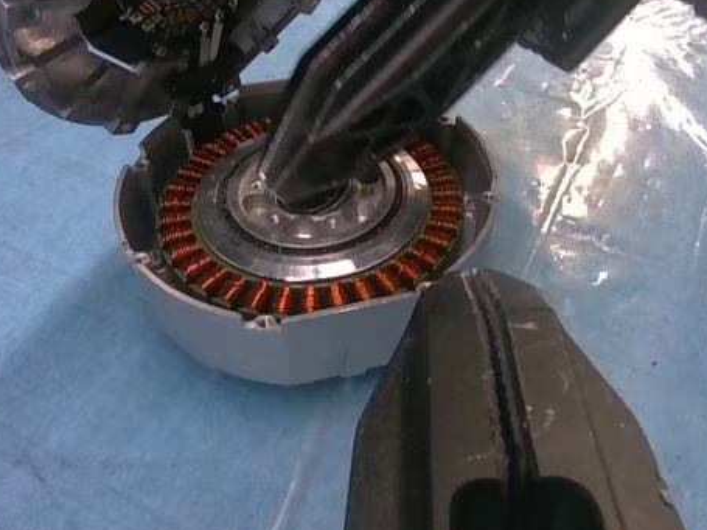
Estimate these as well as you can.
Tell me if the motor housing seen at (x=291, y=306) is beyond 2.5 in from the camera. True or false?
true

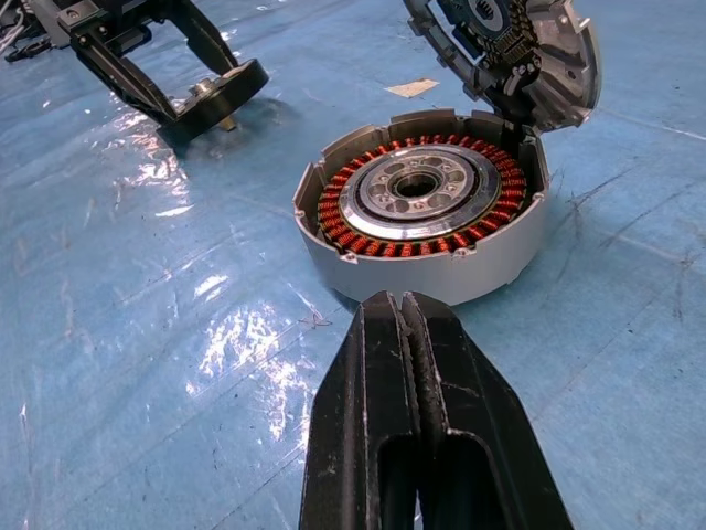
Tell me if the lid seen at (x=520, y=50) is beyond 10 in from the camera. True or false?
false

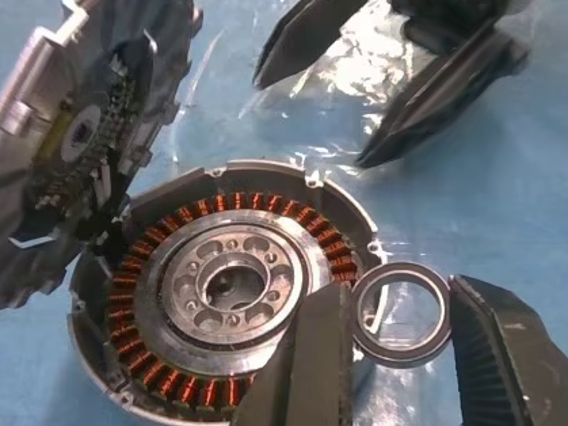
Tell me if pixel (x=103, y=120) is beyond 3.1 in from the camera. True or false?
true

